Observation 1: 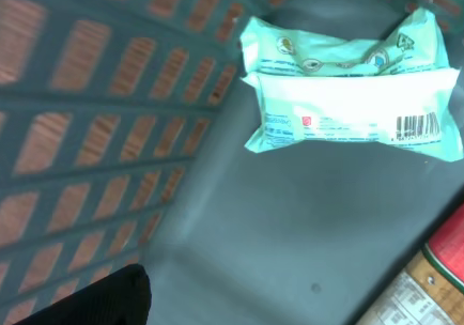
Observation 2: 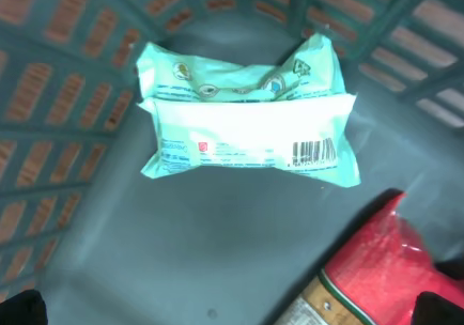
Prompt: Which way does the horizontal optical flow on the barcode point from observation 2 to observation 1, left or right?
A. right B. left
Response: A

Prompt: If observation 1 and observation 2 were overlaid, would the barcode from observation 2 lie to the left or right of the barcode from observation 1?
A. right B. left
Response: B

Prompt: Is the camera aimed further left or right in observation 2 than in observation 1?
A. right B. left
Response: A

